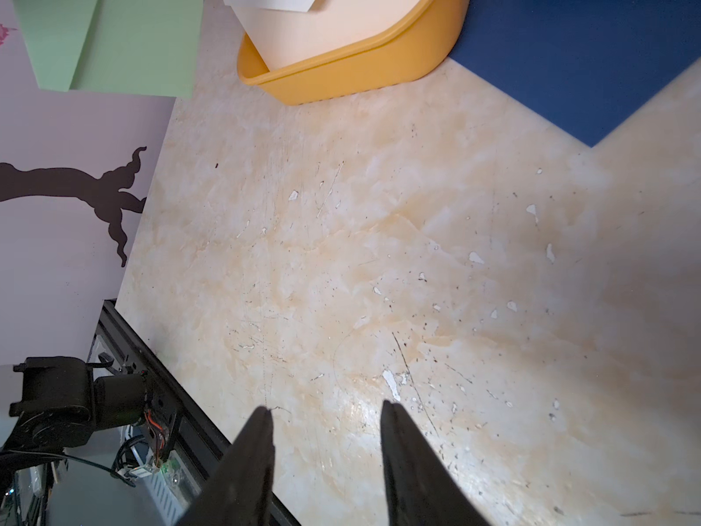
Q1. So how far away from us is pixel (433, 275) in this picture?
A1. about 0.227 m

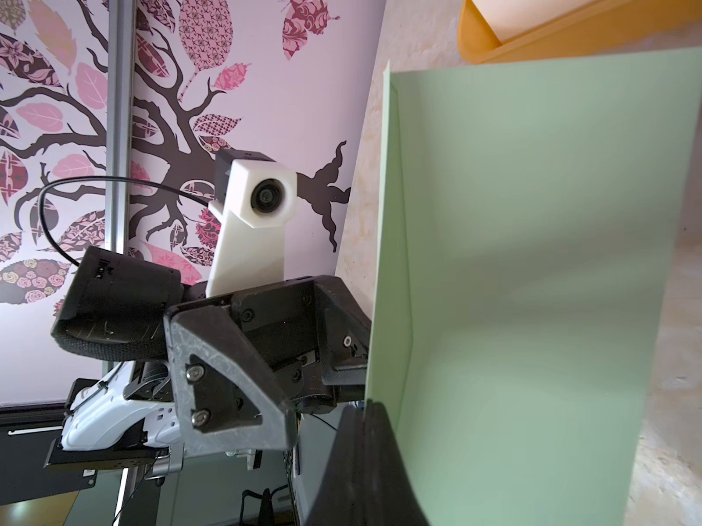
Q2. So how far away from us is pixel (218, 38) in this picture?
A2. about 0.561 m

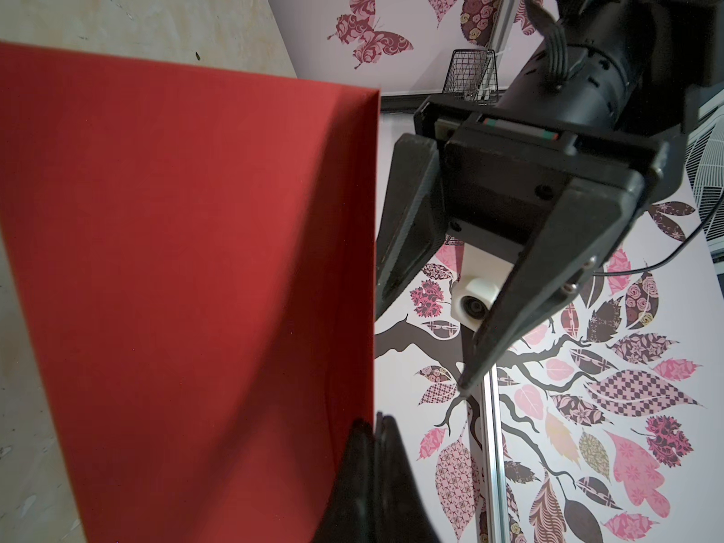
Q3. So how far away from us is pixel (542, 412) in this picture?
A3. about 0.619 m

